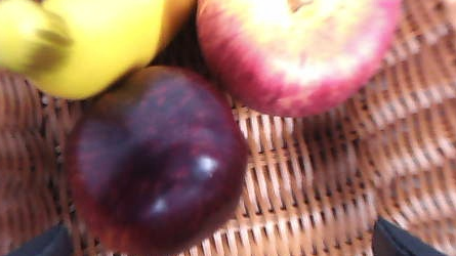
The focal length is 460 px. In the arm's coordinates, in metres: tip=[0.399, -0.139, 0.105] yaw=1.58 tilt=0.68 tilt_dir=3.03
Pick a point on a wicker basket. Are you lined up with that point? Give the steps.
Wicker basket: pixel (328, 216)
Spot straight below the gripper: (208, 249)
Offset right in the picture ≈ 0.050 m
Offset up in the picture ≈ 0.014 m
Picture right, in the arm's axes = (cos(yaw), sin(yaw)) = (cos(1.58), sin(1.58)) = (-0.009, 1.000)
Picture up, in the arm's axes = (-sin(yaw), cos(yaw)) = (-1.000, -0.009)
Move = offset right × picture right + offset up × picture up = 0.050 × (-0.009, 1.000) + 0.014 × (-1.000, -0.009) = (-0.014, 0.050) m
Goal = tip + move = (0.399, -0.139) + (-0.014, 0.050) = (0.385, -0.089) m
Distance to move = √((-0.014)² + 0.050²) = 0.052 m
Lined up (within 0.02 m)? 0.052 ≥ 0.02, so no
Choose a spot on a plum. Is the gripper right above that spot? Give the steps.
Plum: pixel (156, 159)
Spot straight below the gripper: (208, 249)
Offset right in the picture ≈ -0.020 m
Offset up in the picture ≈ 0.021 m
Picture right, in the arm's axes = (cos(yaw), sin(yaw)) = (cos(1.58), sin(1.58)) = (-0.009, 1.000)
Picture up, in the arm's axes = (-sin(yaw), cos(yaw)) = (-1.000, -0.009)
Move = offset right × picture right + offset up × picture up = -0.020 × (-0.009, 1.000) + 0.021 × (-1.000, -0.009) = (-0.021, -0.020) m
Goal = tip + move = (0.399, -0.139) + (-0.021, -0.020) = (0.378, -0.159) m
Distance to move = √((-0.021)² + (-0.020)²) = 0.029 m
Lined up (within 0.02 m)? 0.029 ≥ 0.02, so no
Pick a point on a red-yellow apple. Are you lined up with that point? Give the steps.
Red-yellow apple: pixel (297, 4)
Spot straight below the gripper: (208, 249)
Offset right in the picture ≈ 0.023 m
Offset up in the picture ≈ 0.072 m
Picture right, in the arm's axes = (cos(yaw), sin(yaw)) = (cos(1.58), sin(1.58)) = (-0.009, 1.000)
Picture up, in the arm's axes = (-sin(yaw), cos(yaw)) = (-1.000, -0.009)
Move = offset right × picture right + offset up × picture up = 0.023 × (-0.009, 1.000) + 0.072 × (-1.000, -0.009) = (-0.072, 0.022) m
Goal = tip + move = (0.399, -0.139) + (-0.072, 0.022) = (0.327, -0.117) m
Distance to move = √((-0.072)² + 0.022²) = 0.075 m
Lined up (within 0.02 m)? 0.075 ≥ 0.02, so no
